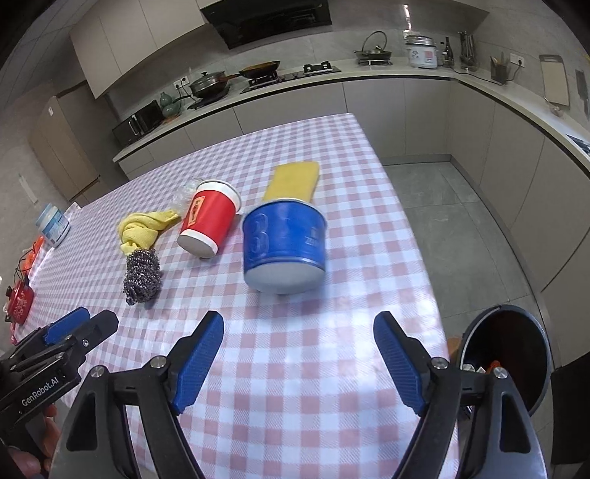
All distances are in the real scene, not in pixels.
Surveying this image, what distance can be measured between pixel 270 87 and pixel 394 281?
158.8 cm

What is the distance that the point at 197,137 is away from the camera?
63.01 inches

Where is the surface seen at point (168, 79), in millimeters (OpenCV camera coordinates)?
(-1218, -1564, 1625)

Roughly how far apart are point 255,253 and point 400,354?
0.125 meters

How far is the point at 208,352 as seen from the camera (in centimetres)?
9.1

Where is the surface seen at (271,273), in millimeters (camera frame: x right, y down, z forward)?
(-18, 26, 179)

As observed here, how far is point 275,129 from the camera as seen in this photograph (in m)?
0.531

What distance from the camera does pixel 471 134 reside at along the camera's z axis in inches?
45.50

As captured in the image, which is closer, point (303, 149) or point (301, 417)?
point (301, 417)

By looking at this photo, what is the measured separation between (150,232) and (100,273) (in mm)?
167

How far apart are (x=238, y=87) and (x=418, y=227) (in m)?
1.802

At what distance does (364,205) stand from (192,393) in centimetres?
26.2

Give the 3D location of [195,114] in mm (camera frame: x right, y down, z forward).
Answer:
(-752, -958, 1488)

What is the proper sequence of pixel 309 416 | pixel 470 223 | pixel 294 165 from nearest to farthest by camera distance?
pixel 309 416 → pixel 294 165 → pixel 470 223

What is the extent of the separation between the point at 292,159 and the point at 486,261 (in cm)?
128.6

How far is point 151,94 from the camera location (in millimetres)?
1717

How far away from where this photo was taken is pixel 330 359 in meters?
0.168

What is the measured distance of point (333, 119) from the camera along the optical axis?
0.491m

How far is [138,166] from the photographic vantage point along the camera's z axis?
69.47 inches

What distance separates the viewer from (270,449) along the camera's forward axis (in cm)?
12.4

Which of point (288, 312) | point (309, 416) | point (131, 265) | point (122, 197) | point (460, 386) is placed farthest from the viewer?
point (122, 197)

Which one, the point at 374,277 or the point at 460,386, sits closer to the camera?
the point at 460,386

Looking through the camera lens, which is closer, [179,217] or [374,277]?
[374,277]
